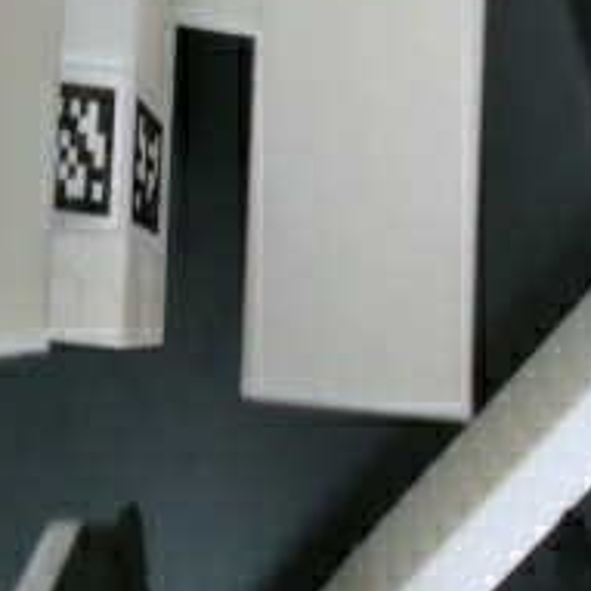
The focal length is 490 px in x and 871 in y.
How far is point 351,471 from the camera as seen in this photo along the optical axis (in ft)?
0.678

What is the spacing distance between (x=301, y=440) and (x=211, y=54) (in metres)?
0.093

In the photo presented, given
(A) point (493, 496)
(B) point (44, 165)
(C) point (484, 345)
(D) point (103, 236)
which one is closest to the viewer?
(B) point (44, 165)

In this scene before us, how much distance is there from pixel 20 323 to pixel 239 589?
0.503 feet

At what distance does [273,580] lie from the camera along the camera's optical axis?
21.7 centimetres

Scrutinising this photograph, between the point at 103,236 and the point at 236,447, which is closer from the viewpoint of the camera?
the point at 103,236

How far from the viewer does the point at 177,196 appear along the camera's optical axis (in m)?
0.188

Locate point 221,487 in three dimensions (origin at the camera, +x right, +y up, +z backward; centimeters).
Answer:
(-3.2, -4.6, -21.0)

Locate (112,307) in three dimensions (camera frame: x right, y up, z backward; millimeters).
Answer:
(-49, -2, -133)

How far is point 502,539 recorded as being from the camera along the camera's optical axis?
175 millimetres

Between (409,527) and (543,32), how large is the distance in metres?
0.116

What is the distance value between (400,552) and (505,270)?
7.5cm

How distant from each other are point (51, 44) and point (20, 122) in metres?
0.012

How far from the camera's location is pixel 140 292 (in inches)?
5.63

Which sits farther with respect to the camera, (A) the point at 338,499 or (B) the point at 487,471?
(A) the point at 338,499

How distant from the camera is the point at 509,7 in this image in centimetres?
17.1

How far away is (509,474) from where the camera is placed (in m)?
0.173

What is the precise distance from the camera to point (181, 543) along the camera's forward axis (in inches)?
8.48

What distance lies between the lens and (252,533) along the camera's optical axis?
0.214m

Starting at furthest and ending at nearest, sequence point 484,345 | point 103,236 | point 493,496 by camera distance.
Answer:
point 484,345 → point 493,496 → point 103,236

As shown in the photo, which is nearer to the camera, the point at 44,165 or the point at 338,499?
the point at 44,165

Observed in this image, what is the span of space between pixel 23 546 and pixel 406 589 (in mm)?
163

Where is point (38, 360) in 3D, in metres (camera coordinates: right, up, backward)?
(-0.103, -0.015, -0.202)
